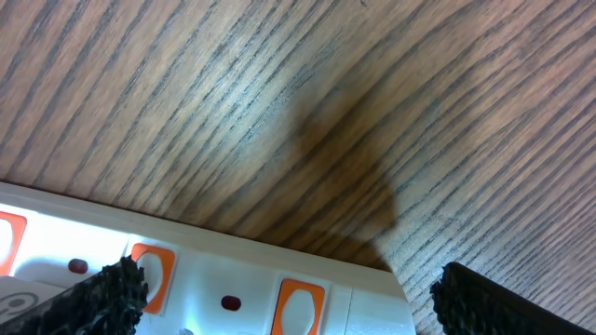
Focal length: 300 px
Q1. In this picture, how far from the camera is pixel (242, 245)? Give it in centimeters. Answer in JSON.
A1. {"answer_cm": 11.4}

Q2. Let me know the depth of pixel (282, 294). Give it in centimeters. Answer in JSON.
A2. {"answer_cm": 10.2}

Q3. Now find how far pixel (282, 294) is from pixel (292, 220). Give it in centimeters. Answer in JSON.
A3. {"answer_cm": 2.8}

